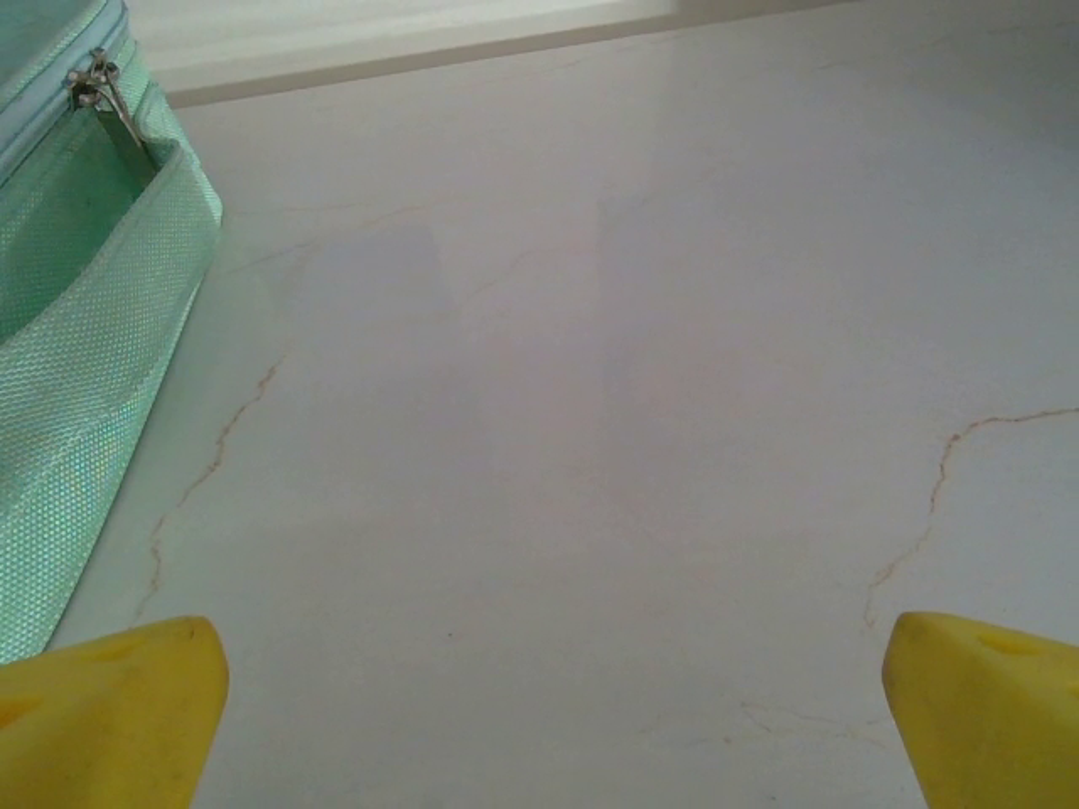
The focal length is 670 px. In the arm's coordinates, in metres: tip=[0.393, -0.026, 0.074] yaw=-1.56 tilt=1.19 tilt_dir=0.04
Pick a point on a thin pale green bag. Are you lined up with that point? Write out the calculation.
Thin pale green bag: at (110, 219)
Spot straight below the gripper: (574, 762)
Error right in the image ~ -0.130 m
Error up in the image ~ 0.133 m
Image right, in the arm's axes = (cos(yaw), sin(yaw)) = (cos(-1.56), sin(-1.56)) = (0.011, -1.000)
Image up, in the arm's axes = (-sin(yaw), cos(yaw)) = (1.000, 0.011)
Move = error right * image right + error up * image up = -0.130 * (0.011, -1.000) + 0.133 * (1.000, 0.011) = (0.132, 0.131) m
New position = tip + move = (0.393, -0.026) + (0.132, 0.131) = (0.525, 0.105) m
Length of the move = sqrt(0.132**2 + 0.131**2) = 0.186 m
Lined up (within 0.02 m)? 0.186 >= 0.02, so no
